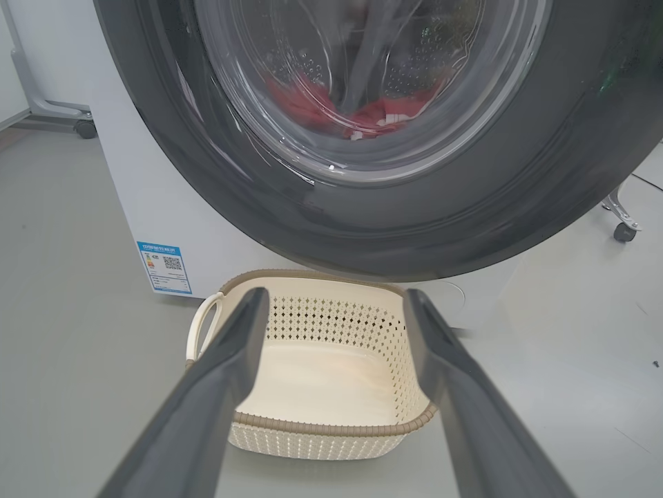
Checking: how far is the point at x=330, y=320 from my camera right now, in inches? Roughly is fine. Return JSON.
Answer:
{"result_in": 20}
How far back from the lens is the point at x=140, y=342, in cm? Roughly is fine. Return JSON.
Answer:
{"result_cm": 50}
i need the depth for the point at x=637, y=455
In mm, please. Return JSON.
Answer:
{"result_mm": 462}
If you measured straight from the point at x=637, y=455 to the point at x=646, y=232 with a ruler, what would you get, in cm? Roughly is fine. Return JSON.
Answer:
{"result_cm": 81}
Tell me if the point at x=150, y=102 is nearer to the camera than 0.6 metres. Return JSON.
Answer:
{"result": true}
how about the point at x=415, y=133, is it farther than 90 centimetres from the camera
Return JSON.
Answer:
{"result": false}
